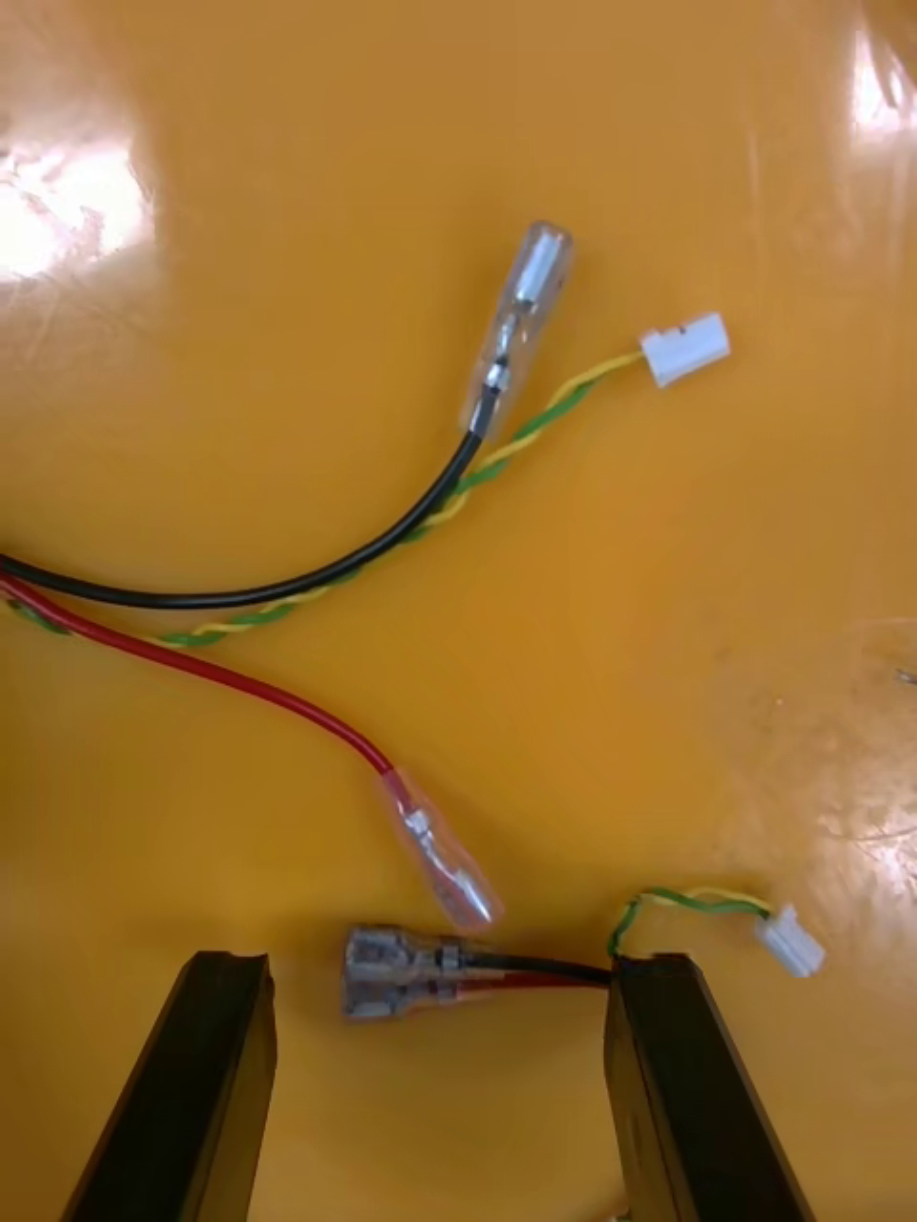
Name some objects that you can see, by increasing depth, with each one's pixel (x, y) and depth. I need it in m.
white plastic connector: [673, 354], 0.078 m
yellow green twisted wire: [570, 394], 0.082 m
black wire: [344, 566], 0.087 m
red wire: [60, 617], 0.092 m
white plastic connector: [782, 934], 0.101 m
yellow green twisted wire: [709, 900], 0.105 m
black wire: [474, 959], 0.108 m
red wire: [512, 980], 0.109 m

